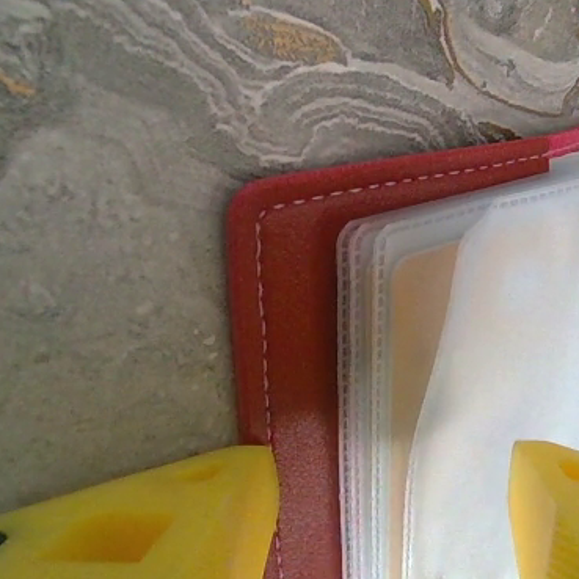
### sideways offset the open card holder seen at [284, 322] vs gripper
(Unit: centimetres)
left by 1.4 centimetres

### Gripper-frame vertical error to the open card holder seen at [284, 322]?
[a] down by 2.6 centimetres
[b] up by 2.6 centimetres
[b]

